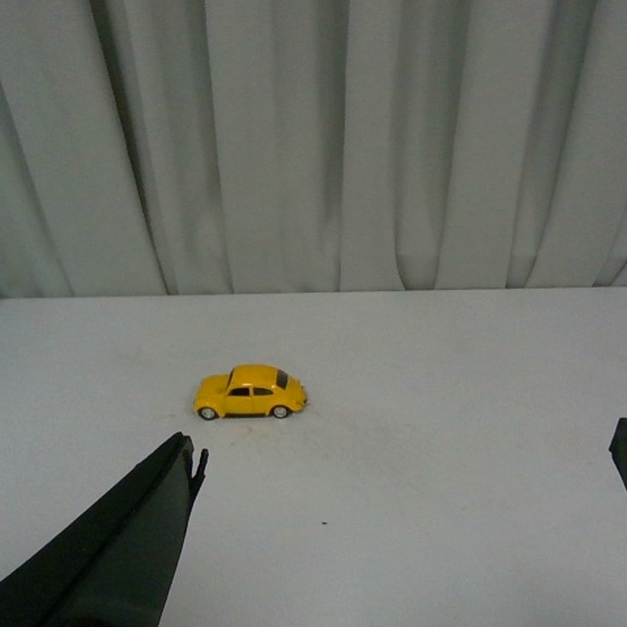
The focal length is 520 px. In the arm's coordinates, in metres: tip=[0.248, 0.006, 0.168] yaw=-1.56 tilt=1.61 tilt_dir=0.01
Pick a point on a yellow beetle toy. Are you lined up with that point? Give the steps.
Yellow beetle toy: pixel (251, 393)
Where the gripper would land if lowered vertically: below the image
Error right in the image ~ -0.091 m
Error up in the image ~ 0.301 m
Image right, in the arm's axes = (cos(yaw), sin(yaw)) = (cos(-1.56), sin(-1.56)) = (0.011, -1.000)
Image up, in the arm's axes = (-sin(yaw), cos(yaw)) = (1.000, 0.011)
Move = error right * image right + error up * image up = -0.091 * (0.011, -1.000) + 0.301 * (1.000, 0.011) = (0.300, 0.094) m
Target = tip + move = (0.248, 0.006) + (0.300, 0.094) = (0.548, 0.100) m
Distance to move = sqrt(0.300**2 + 0.094**2) = 0.314 m
Lined up (within 0.02 m)? 0.314 >= 0.02, so no
